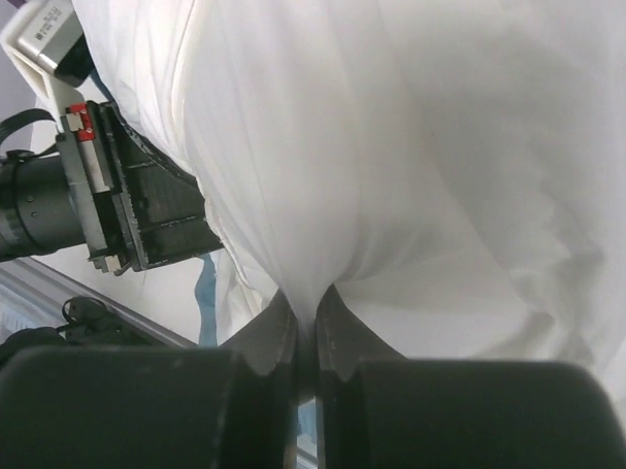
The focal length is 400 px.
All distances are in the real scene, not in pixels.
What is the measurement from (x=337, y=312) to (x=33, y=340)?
0.437 meters

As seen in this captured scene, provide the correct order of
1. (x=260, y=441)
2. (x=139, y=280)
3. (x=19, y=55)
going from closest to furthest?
(x=260, y=441) → (x=19, y=55) → (x=139, y=280)

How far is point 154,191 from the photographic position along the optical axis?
9.33 inches

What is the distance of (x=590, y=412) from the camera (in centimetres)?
3.1

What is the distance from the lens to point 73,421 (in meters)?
0.031

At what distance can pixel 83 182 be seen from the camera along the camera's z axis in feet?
0.693

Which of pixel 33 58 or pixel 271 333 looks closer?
pixel 271 333

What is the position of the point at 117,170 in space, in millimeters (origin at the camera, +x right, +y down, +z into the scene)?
(-109, -36, 223)

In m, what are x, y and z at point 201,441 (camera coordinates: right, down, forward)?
(-0.009, 0.016, 0.031)

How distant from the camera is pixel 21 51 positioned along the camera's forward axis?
20.8 cm

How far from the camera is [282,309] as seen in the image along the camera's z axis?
0.343 feet

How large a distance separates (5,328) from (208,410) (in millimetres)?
744

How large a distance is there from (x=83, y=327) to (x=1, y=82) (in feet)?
1.275

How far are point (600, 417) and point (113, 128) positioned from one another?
0.243 meters

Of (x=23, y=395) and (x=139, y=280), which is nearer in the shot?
(x=23, y=395)

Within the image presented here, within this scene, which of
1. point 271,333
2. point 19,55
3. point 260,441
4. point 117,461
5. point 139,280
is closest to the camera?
point 117,461

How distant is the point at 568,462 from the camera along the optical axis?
0.095ft

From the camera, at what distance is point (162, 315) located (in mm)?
498

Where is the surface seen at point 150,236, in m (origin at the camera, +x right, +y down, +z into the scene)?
(-0.095, 0.001, 0.235)

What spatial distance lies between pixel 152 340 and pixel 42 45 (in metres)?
0.368

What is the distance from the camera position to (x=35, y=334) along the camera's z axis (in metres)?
0.420

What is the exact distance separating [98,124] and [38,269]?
0.471m

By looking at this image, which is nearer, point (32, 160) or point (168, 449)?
point (168, 449)
